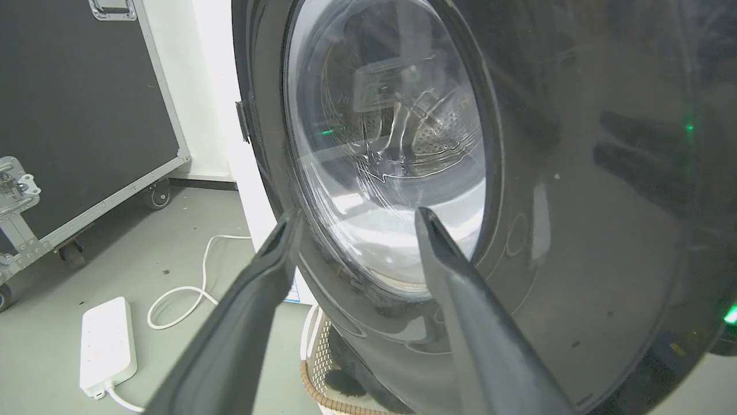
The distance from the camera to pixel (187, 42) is 942 millimetres.
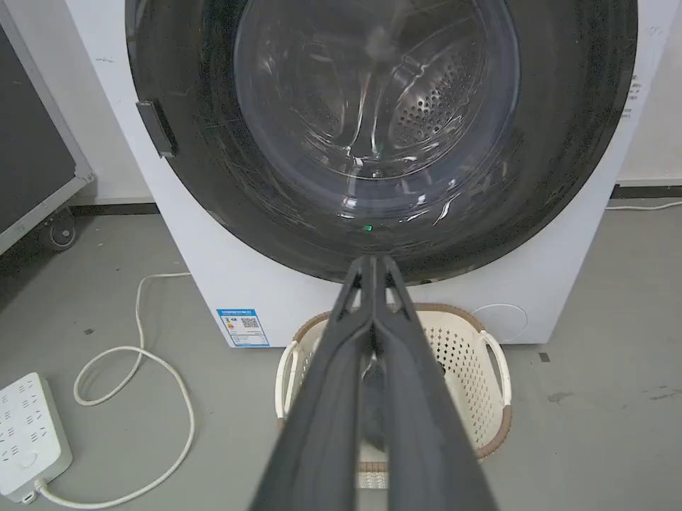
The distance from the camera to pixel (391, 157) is 450 millimetres.
